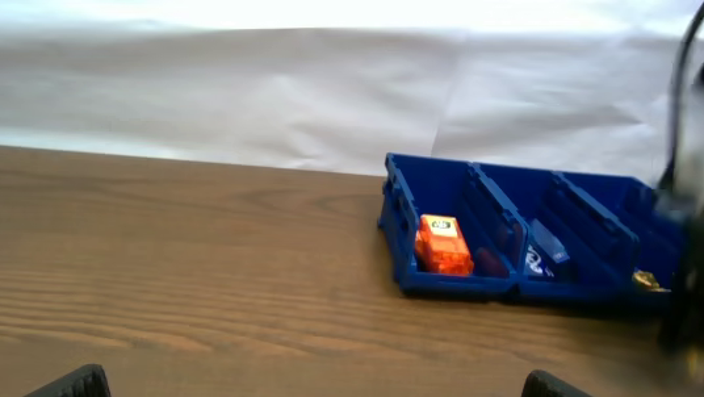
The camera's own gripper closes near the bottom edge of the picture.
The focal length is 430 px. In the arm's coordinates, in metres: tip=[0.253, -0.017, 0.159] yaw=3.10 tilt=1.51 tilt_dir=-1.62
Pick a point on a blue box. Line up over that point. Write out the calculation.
Blue box: at (594, 209)
Going straight down, the gripper lands: below the image
Gap right in the image ≈ 0.269 m
Gap up in the image ≈ 0.319 m
Image right, in the arm's axes = (cos(yaw), sin(yaw)) = (cos(3.10), sin(3.10)) = (-0.999, 0.042)
Image up, in the arm's axes = (-sin(yaw), cos(yaw)) = (-0.042, -0.999)
Move = gap right * image right + gap up * image up = 0.269 * (-0.999, 0.042) + 0.319 * (-0.042, -0.999) = (-0.282, -0.307) m
New position = tip + move = (0.253, -0.017) + (-0.282, -0.307) = (-0.029, -0.324) m
Length of the move = sqrt((-0.282)^2 + (-0.307)^2) = 0.417 m
Already lined up (within 0.02 m)? 0.417 >= 0.02, so no
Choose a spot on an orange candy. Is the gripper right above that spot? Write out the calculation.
Orange candy: at (441, 250)
Going straight down, the gripper lands: below the image
Gap right in the image ≈ 0.120 m
Gap up in the image ≈ 0.271 m
Image right, in the arm's axes = (cos(yaw), sin(yaw)) = (cos(3.10), sin(3.10)) = (-0.999, 0.042)
Image up, in the arm's axes = (-sin(yaw), cos(yaw)) = (-0.042, -0.999)
Move = gap right * image right + gap up * image up = 0.120 * (-0.999, 0.042) + 0.271 * (-0.042, -0.999) = (-0.131, -0.266) m
New position = tip + move = (0.253, -0.017) + (-0.131, -0.266) = (0.122, -0.283) m
Length of the move = sqrt((-0.131)^2 + (-0.266)^2) = 0.297 m
Lined up (within 0.02 m)? 0.297 >= 0.02, so no
